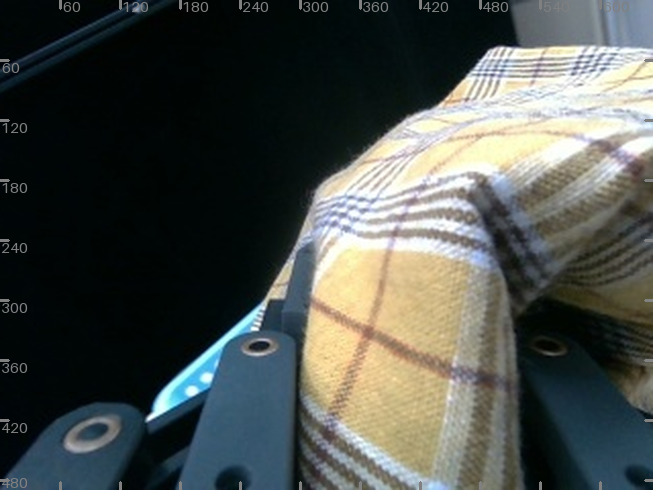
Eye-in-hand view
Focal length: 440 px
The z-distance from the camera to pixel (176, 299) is 117.3 centimetres.
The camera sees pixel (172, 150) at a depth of 107.1 centimetres.
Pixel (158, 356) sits 119.0 centimetres from the camera.
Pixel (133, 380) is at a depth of 116.9 centimetres.
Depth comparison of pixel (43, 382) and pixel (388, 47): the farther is pixel (388, 47).
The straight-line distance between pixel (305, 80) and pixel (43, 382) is 99.2 centimetres.
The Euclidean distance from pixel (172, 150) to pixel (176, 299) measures 38.5 centimetres.
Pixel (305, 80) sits 120.0 centimetres from the camera.
